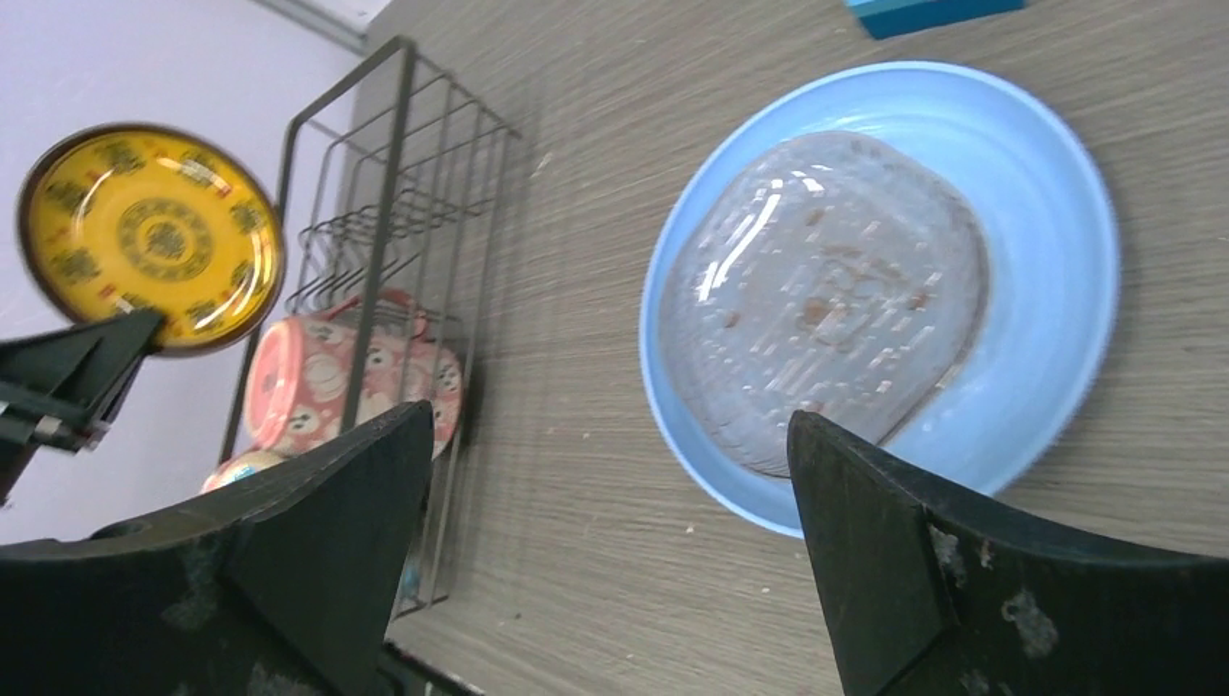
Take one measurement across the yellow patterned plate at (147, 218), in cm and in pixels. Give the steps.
Actual size ≈ 12.4 cm
Edge pixels: (125, 311), (189, 135)
Size in the image = √((189 − 125)² + (311 − 135)²) = 187 px
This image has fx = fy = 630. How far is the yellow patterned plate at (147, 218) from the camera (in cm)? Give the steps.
Distance = focal length × actual size ÷ size in the image = 630 × 12.4 ÷ 187 = 41.8 cm
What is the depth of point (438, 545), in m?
0.48
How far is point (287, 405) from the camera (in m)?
0.38
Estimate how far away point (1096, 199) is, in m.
0.20
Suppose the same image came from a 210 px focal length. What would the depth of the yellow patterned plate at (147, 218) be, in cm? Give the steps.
Distance = focal length × actual size ÷ size in the image = 210 × 12.4 ÷ 187 = 13.9 cm
